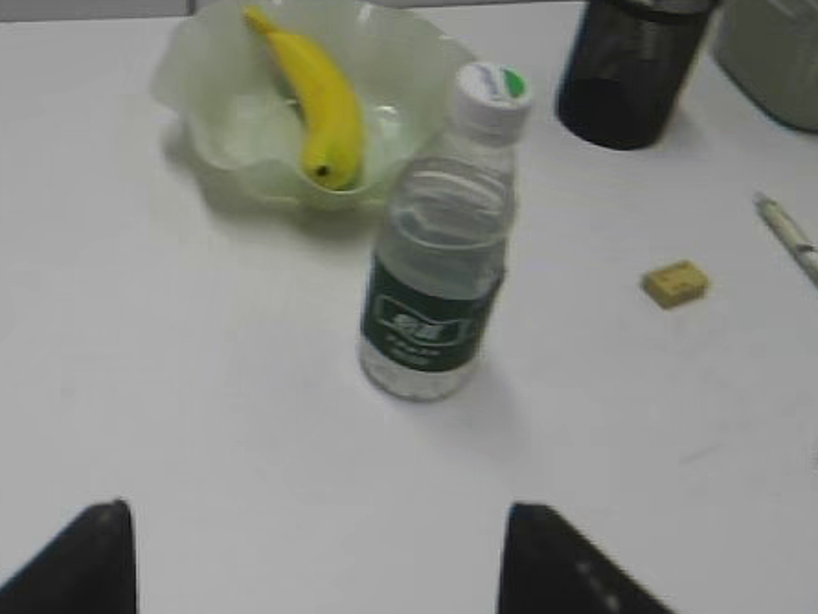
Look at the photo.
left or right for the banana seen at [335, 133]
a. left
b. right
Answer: b. right
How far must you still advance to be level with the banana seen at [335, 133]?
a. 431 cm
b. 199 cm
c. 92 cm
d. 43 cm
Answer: d. 43 cm
